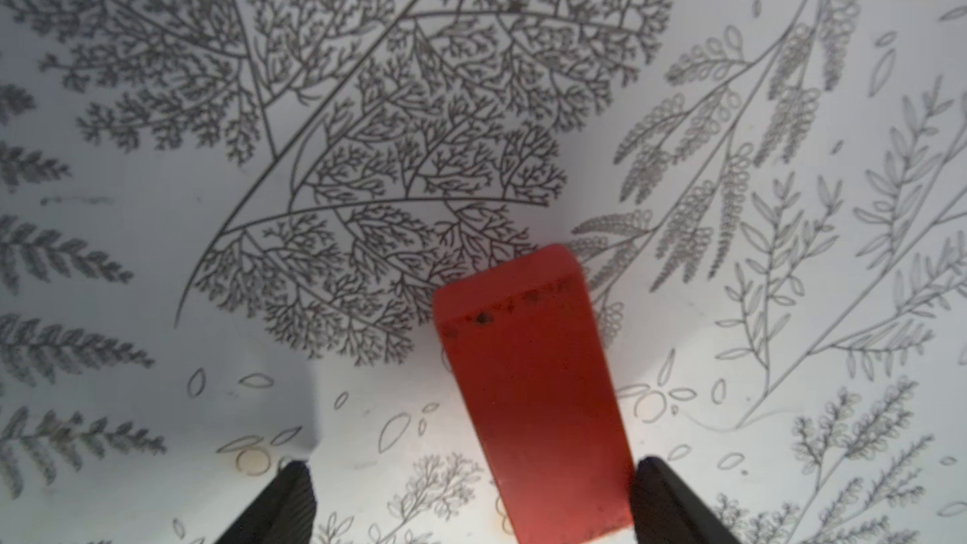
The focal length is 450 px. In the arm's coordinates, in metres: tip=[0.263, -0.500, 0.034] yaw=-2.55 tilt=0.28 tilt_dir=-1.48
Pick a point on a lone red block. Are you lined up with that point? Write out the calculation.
Lone red block: pixel (536, 401)
Going straight down, the gripper lands at: (461, 437)
Error right in the image ≈ 0.013 m
Error up in the image ≈ 0.019 m
Image right, in the arm's axes = (cos(yaw), sin(yaw)) = (cos(-2.55), sin(-2.55)) = (-0.830, -0.558)
Image up, in the arm's axes = (-sin(yaw), cos(yaw)) = (0.558, -0.830)
Move = error right · image right + error up · image up = 0.013 · (-0.830, -0.558) + 0.019 · (0.558, -0.830) = (0.000, -0.023) m
New position = tip + move = (0.263, -0.500) + (0.000, -0.023) = (0.263, -0.523) m
Length of the move = √(0.000² + (-0.023)²) = 0.023 m
Lined up (within 0.02 m)? 0.023 ≥ 0.02, so no
